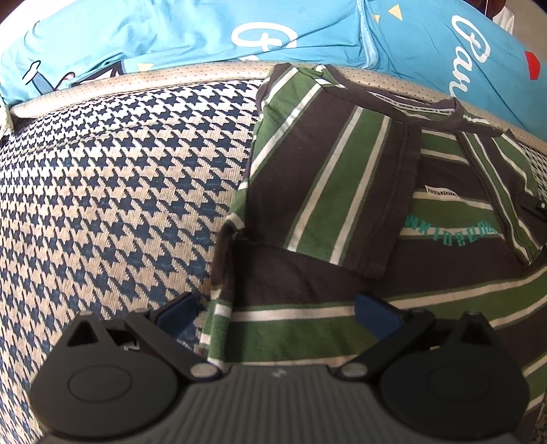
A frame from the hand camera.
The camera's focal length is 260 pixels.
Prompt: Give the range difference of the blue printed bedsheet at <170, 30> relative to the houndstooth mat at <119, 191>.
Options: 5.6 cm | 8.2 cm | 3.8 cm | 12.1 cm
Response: 3.8 cm

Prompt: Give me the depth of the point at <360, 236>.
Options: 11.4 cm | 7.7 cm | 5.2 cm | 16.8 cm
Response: 16.8 cm

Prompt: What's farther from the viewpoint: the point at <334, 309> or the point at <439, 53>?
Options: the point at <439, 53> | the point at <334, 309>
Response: the point at <439, 53>

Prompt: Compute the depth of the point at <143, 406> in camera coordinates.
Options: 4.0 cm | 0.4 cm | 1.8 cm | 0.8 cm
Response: 4.0 cm

